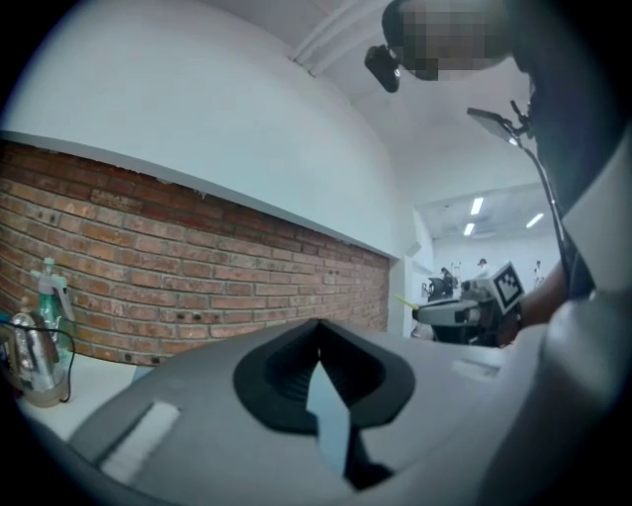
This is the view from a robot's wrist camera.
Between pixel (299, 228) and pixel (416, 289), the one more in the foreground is pixel (299, 228).
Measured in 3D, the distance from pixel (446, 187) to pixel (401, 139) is 0.95 m.
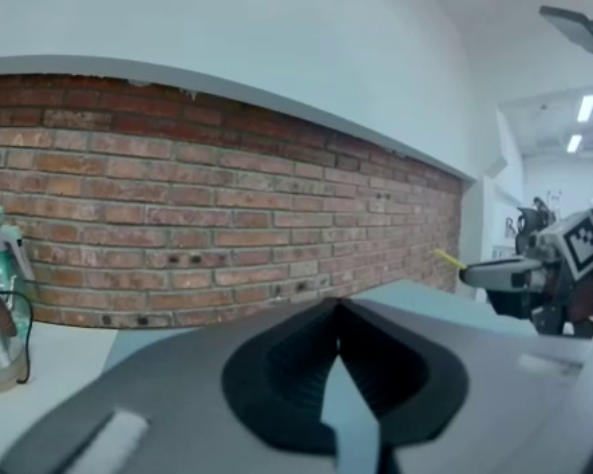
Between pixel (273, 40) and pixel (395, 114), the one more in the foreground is pixel (273, 40).
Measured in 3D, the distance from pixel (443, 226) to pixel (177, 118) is 1.58 m.
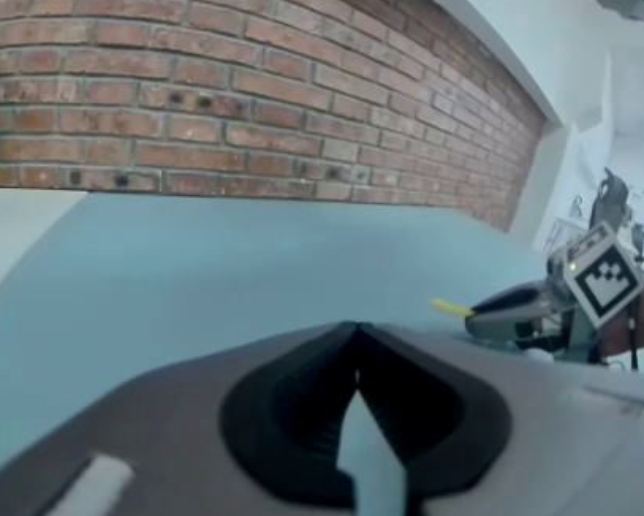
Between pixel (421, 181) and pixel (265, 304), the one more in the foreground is pixel (265, 304).
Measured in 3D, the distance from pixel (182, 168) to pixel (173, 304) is 0.35 m.
